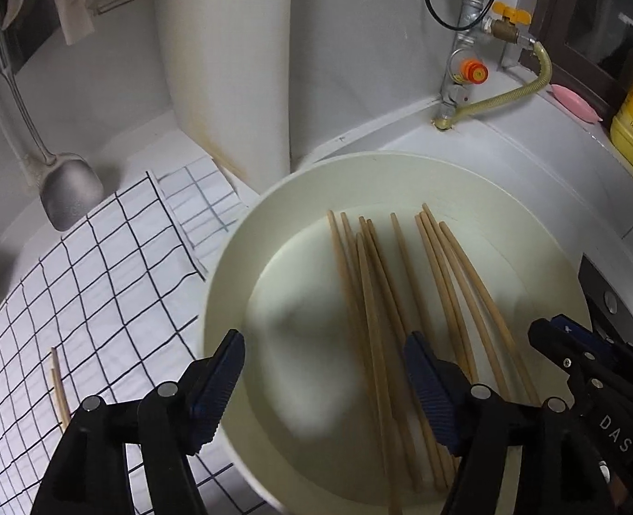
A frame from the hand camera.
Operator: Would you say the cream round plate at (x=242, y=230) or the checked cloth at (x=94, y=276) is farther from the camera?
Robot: The checked cloth
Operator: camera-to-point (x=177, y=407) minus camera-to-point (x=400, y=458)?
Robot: Around -0.086 m
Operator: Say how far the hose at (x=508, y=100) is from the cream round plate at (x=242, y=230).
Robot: Around 0.379 m
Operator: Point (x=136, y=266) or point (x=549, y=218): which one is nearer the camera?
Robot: Point (x=136, y=266)
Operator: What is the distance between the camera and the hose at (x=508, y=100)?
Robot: Around 0.277 m
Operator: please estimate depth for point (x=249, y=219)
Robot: Around 0.189 m
